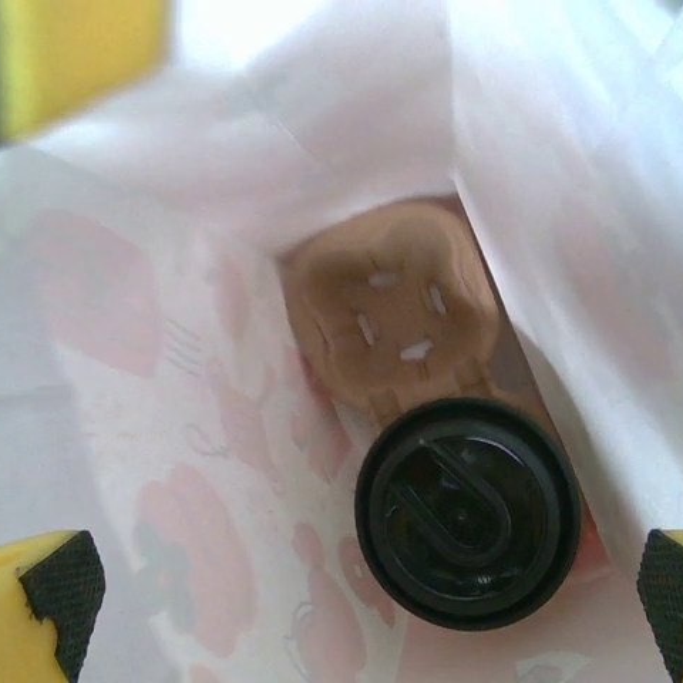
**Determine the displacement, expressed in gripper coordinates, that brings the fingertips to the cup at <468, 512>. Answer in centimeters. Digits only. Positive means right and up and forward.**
3.7, -7.4, 9.2

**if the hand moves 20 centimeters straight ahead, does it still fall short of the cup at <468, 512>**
nope

